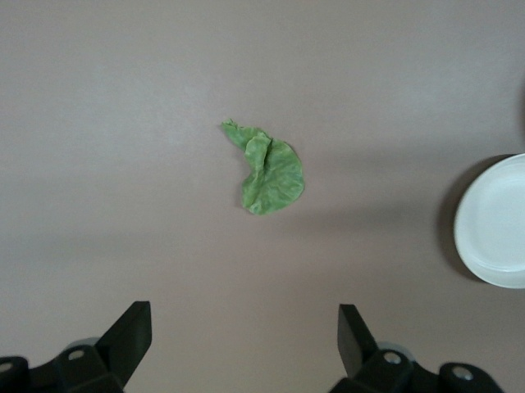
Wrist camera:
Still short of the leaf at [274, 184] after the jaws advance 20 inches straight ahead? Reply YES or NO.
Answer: NO.
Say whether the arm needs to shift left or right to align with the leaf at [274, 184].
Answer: right
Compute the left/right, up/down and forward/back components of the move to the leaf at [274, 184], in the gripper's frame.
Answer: Right 0.9 inches, up 2.3 inches, forward 11.6 inches.
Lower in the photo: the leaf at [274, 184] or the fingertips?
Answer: The fingertips.
